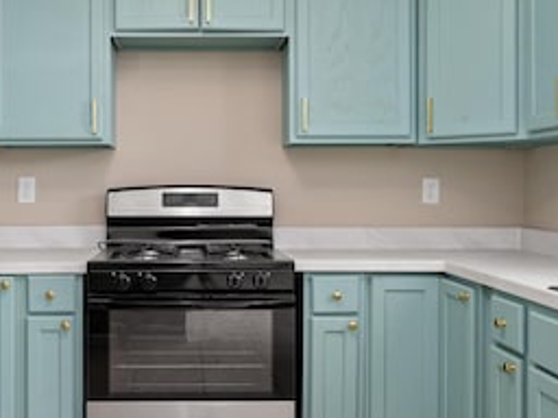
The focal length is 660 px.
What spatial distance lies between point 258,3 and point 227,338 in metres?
1.42

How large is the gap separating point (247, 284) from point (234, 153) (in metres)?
0.83

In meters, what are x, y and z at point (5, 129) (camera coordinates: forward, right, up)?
(2.71, -1.19, 0.34)

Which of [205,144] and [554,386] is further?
[205,144]

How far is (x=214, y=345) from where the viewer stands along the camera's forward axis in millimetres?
2544

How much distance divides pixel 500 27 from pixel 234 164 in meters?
1.27

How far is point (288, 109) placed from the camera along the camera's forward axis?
2948 millimetres

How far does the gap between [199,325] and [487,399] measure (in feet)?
3.41

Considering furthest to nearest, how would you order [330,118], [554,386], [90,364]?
1. [330,118]
2. [90,364]
3. [554,386]

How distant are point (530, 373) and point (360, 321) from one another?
0.73m

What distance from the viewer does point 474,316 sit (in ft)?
8.13

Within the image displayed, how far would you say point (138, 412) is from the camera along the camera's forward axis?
2500 mm

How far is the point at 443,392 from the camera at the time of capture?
8.98 feet

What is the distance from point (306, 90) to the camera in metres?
2.91

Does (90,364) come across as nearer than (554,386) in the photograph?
No

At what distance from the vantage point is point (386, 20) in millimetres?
2915

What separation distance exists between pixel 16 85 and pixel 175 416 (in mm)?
1520

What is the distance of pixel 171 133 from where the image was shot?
3.10 m

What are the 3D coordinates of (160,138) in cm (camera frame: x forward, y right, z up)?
(310, -58, 34)

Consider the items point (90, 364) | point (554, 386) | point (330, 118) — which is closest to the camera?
point (554, 386)

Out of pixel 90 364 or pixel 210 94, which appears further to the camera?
pixel 210 94

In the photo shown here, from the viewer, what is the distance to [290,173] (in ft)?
10.5

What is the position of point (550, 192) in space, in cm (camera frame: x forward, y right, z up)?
(311, 118, 8)
